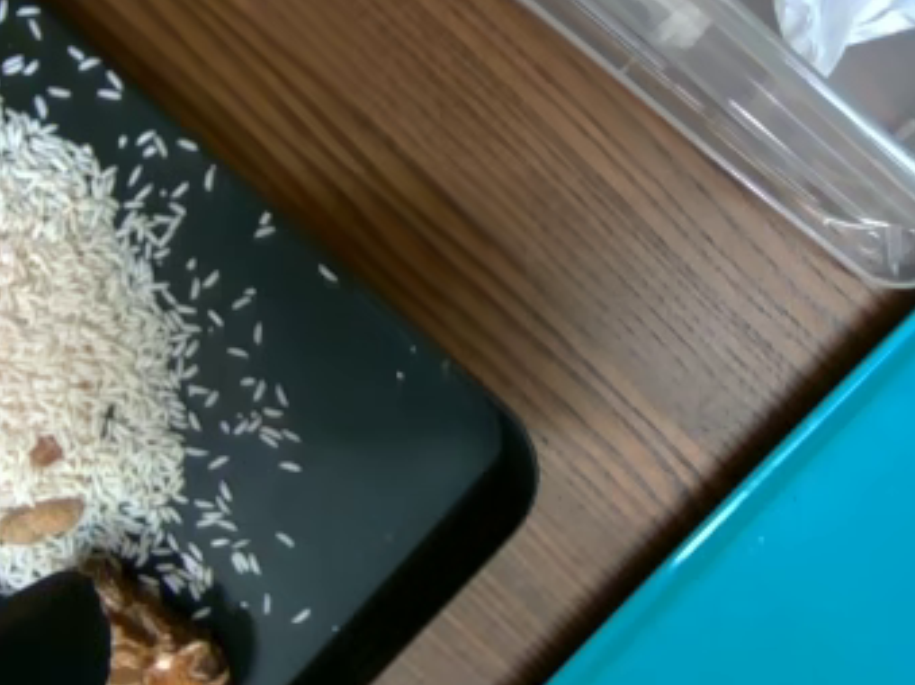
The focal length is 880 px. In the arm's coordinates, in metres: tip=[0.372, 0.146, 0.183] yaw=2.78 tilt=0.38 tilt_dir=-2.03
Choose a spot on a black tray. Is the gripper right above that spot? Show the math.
Black tray: pixel (403, 502)
Going straight down, the gripper lands at: (503, 371)
Gap right in the image ≈ -0.033 m
Gap up in the image ≈ -0.043 m
Image right, in the arm's axes = (cos(yaw), sin(yaw)) = (cos(2.78), sin(2.78)) = (-0.935, 0.354)
Image up, in the arm's axes = (-sin(yaw), cos(yaw)) = (-0.354, -0.935)
Move = gap right × image right + gap up × image up = -0.033 × (-0.935, 0.354) + (-0.043) × (-0.354, -0.935) = (0.046, 0.029) m
Goal = tip + move = (0.372, 0.146) + (0.046, 0.029) = (0.418, 0.175) m
Distance to move = √(0.046² + 0.029²) = 0.054 m
Lined up (within 0.02 m)? 0.054 ≥ 0.02, so no
